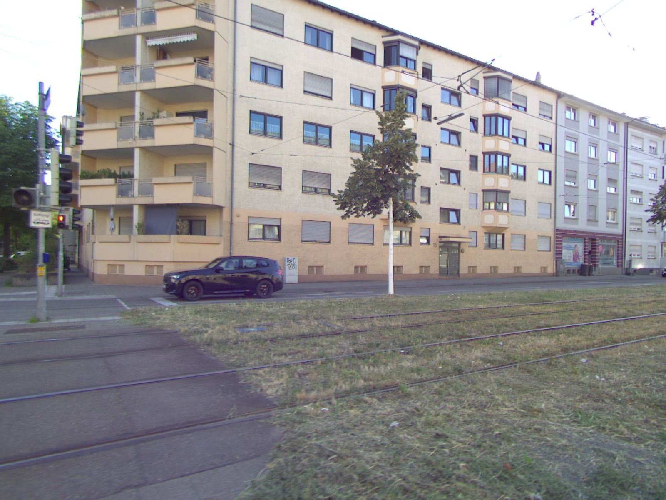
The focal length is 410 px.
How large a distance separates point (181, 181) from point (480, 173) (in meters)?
22.4

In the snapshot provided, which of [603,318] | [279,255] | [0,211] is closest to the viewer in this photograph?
[603,318]

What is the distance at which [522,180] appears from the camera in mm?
34782

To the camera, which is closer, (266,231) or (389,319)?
(389,319)

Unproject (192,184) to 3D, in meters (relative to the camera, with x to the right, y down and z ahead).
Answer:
(-6.83, -3.05, 19.69)

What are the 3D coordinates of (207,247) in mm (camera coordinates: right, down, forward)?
(-6418, -137, 20736)

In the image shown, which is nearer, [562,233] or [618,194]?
[562,233]

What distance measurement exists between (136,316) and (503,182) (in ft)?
98.3

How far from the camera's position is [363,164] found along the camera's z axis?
13.2 m

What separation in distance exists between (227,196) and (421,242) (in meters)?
14.0

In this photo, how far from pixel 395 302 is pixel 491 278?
62.5 feet

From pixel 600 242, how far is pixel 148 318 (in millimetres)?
48773

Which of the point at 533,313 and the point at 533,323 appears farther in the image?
the point at 533,313

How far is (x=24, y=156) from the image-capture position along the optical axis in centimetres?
3379

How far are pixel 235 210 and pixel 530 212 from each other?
2587 cm

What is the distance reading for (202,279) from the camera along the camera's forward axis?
50.3 ft

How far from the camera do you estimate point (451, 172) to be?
31.3 m

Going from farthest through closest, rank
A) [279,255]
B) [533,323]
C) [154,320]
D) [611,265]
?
[611,265], [279,255], [533,323], [154,320]

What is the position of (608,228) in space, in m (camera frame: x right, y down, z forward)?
(27.62, -2.11, 42.20)

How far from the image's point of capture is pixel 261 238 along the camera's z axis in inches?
881

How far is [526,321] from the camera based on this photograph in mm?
8981

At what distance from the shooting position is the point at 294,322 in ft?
27.4

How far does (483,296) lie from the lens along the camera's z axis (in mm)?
14445
